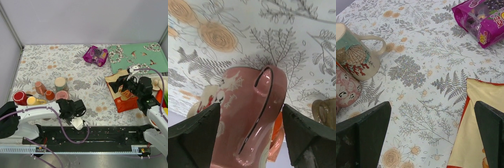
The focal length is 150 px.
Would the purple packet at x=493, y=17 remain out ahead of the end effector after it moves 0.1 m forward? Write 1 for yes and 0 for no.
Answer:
1
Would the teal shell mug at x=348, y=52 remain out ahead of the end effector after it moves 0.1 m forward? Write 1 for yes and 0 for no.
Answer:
1
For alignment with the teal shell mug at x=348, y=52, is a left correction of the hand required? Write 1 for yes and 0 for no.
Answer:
1
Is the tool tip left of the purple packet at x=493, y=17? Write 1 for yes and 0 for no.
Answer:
1
